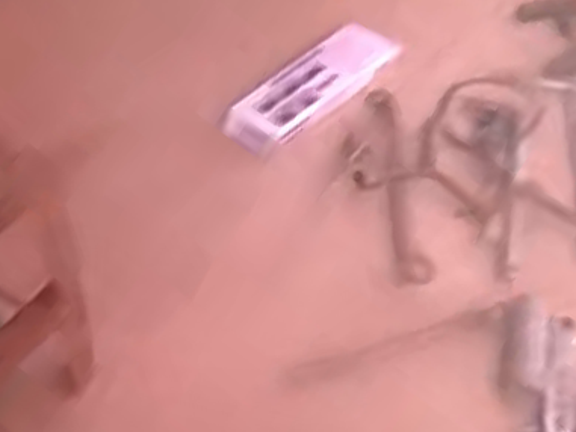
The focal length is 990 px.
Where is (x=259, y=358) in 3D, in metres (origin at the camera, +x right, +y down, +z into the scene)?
(-0.028, 0.137, 0.957)

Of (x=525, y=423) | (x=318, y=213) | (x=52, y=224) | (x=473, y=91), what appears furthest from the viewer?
(x=473, y=91)

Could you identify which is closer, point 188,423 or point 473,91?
point 188,423

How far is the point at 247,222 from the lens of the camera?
3.486 ft

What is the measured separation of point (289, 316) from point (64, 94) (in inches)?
15.13

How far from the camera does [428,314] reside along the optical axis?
983 mm

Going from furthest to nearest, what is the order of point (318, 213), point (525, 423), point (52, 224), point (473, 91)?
point (473, 91) → point (318, 213) → point (525, 423) → point (52, 224)

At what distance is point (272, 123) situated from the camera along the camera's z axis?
113.0cm

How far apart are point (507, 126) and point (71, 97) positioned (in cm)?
50.2

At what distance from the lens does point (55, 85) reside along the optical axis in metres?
1.133

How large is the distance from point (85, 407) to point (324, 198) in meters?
0.340

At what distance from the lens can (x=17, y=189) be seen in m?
0.735

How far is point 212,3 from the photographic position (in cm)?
126.3

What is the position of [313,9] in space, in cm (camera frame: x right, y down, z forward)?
(3.3, -26.5, 127.0)

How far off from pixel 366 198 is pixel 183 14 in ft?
1.168

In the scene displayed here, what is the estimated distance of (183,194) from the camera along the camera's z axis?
1085 millimetres

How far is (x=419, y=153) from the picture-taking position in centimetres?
110.6

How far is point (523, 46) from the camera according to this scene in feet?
4.045

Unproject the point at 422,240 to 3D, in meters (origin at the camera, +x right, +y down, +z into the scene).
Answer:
(0.141, 0.026, 1.050)

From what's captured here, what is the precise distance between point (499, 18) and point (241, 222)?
46.2 cm

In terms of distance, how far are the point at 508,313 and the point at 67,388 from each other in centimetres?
43.0

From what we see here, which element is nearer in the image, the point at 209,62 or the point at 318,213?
the point at 318,213

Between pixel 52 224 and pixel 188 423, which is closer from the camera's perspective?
pixel 52 224
